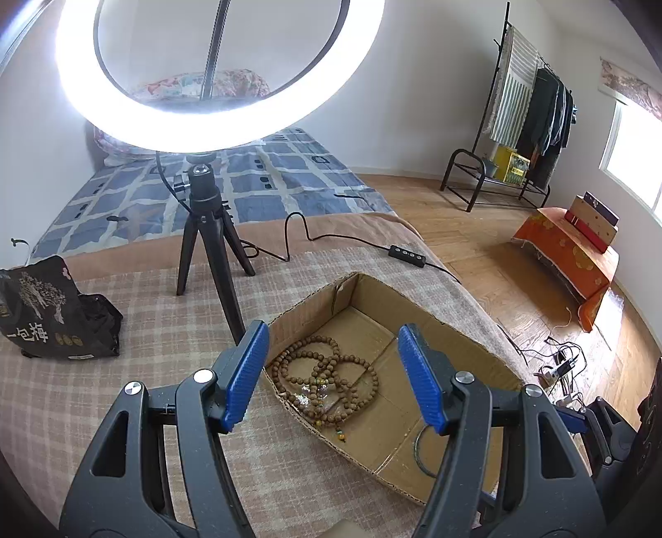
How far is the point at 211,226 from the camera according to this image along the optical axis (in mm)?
225

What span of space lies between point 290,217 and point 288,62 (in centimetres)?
116.8

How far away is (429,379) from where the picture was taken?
0.244ft

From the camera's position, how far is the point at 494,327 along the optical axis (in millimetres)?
360

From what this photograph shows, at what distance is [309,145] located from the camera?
1041 mm

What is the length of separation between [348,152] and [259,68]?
2.695 feet

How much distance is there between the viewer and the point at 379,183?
1665mm

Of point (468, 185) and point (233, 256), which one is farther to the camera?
point (468, 185)

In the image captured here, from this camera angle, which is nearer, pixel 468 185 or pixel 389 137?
pixel 389 137

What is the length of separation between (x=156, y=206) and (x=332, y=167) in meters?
0.583

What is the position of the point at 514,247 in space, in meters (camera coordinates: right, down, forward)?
(1.170, -0.086, 1.330)

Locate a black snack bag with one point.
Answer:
(45, 314)

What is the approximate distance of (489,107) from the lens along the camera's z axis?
1278mm

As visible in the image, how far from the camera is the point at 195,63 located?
2.918 ft

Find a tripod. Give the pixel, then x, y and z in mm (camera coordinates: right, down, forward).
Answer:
[206, 231], at (-121, -28, 225)

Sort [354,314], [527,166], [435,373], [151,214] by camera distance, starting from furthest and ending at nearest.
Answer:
[527,166] → [151,214] → [354,314] → [435,373]

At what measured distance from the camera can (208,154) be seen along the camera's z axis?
18.5 cm

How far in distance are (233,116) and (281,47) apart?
1.373m

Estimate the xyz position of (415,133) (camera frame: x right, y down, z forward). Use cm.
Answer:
(62.8, -95.6, 167.1)
